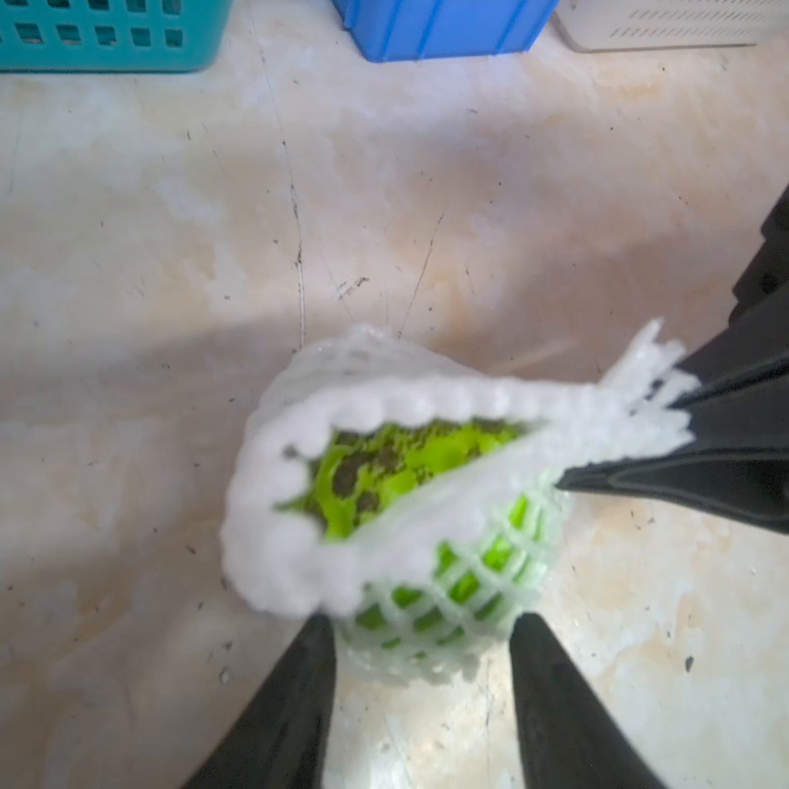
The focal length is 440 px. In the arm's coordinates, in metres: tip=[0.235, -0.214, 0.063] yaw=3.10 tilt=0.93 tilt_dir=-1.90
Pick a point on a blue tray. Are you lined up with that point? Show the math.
Blue tray: at (398, 28)
Where the gripper would land if lowered straight down: (361, 625)
Offset right in the picture ≈ -0.003 m
Offset up in the picture ≈ 0.235 m
Picture right, in the arm's axes = (cos(yaw), sin(yaw)) = (cos(3.10), sin(3.10)) = (-0.999, 0.042)
Picture up, in the arm's axes = (-sin(yaw), cos(yaw)) = (-0.042, -0.999)
Move = offset right × picture right + offset up × picture up = -0.003 × (-0.999, 0.042) + 0.235 × (-0.042, -0.999) = (-0.007, -0.235) m
New position = tip + move = (0.235, -0.214) + (-0.007, -0.235) = (0.228, -0.449) m
Distance to move = √((-0.007)² + (-0.235)²) = 0.235 m
Lined up (within 0.02 m)? 0.235 ≥ 0.02, so no
